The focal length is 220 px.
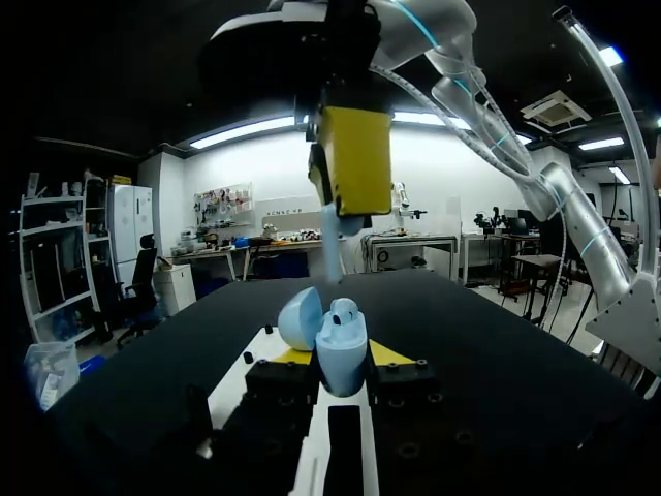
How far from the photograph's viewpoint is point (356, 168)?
0.224 ft

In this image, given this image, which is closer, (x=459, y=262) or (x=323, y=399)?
(x=323, y=399)

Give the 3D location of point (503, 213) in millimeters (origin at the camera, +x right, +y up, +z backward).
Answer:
(2722, 807, -2975)

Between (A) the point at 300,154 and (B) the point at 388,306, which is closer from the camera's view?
(B) the point at 388,306

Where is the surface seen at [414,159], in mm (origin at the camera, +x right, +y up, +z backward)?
(1042, 1516, -2923)

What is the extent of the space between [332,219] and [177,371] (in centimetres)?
29.4

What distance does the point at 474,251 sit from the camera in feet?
10.014

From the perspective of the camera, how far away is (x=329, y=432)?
106 millimetres

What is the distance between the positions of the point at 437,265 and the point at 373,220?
44.31 inches

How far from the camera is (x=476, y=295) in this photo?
1.362ft

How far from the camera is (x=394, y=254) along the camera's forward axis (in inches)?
117.33

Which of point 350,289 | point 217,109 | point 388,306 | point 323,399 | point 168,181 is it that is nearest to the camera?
point 323,399

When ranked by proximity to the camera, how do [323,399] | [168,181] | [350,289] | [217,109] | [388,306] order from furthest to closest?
[168,181]
[217,109]
[350,289]
[388,306]
[323,399]

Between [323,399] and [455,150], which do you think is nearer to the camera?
[323,399]

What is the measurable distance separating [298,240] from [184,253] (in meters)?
1.789

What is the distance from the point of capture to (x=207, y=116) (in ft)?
7.649

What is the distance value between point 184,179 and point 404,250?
3998mm

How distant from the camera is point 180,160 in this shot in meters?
2.823

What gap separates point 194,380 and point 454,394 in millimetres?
289

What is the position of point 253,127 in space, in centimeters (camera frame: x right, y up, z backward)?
(-130.3, 187.9, -247.4)

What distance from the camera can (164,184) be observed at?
2493 millimetres

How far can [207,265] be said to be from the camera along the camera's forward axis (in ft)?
9.768

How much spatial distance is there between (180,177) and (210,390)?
13.884 feet
